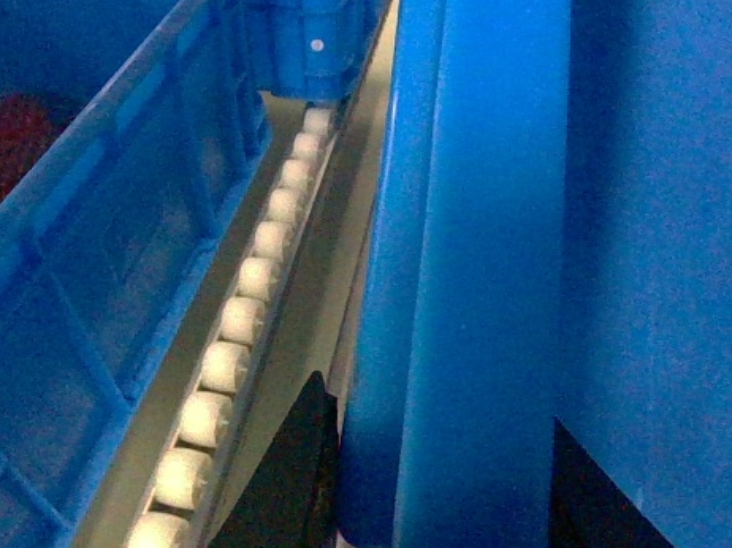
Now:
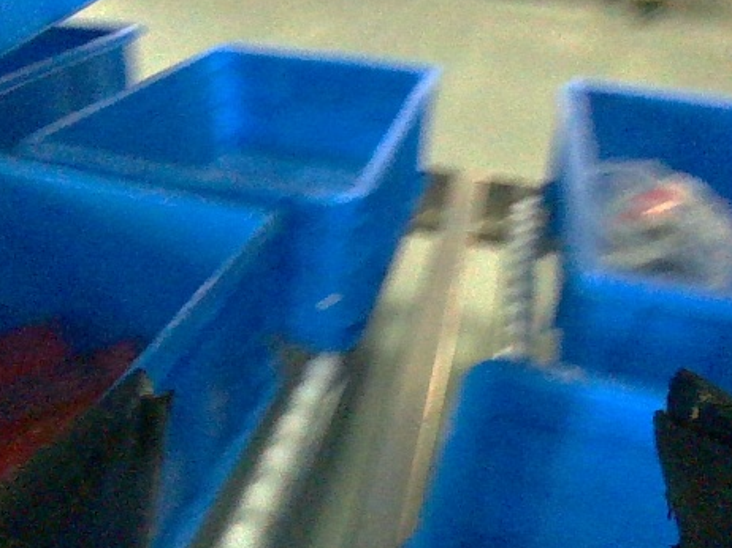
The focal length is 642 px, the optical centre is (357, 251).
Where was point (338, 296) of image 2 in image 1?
[329, 35]
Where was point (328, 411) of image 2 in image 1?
[327, 164]
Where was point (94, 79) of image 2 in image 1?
out of view
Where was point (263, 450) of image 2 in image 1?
[264, 203]
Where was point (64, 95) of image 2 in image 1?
out of view
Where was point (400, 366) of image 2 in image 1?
hidden
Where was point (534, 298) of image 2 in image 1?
hidden
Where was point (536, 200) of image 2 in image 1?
out of view
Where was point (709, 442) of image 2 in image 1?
on the gripper
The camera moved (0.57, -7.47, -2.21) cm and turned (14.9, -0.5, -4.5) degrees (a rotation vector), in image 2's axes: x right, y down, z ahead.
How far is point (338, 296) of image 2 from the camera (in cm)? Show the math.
In image 1: (329, 35)
Lens distortion: small
Corrected for the turn = (329, 35) rotated by (-14.9, 0.5, 4.5) degrees = (346, 208)
Parallax in y = 208 - 296 = -88 px
Pixels from centre = 208 - 251 = -43 px
Depth = (focal length × move down - pixels from centre × move ahead) / parallax = (642 × (-7.47) - (-43) × (-2.21)) / (-88) = (-4795.74 - 95.03) / (-88) = -4890.77 / (-88) = 55.6 cm
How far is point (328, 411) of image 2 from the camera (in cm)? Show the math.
In image 1: (327, 164)
Lens distortion: small
Corrected for the turn = (327, 164) rotated by (-14.9, 0.5, 4.5) degrees = (333, 330)
Parallax in y = 330 - 411 = -81 px
Pixels from centre = 330 - 251 = 79 px
Depth = (focal length × move down - pixels from centre × move ahead) / parallax = (642 × (-7.47) - 79 × (-2.21)) / (-81) = (-4795.74 - (-174.59)) / (-81) = -4621.15 / (-81) = 57.1 cm
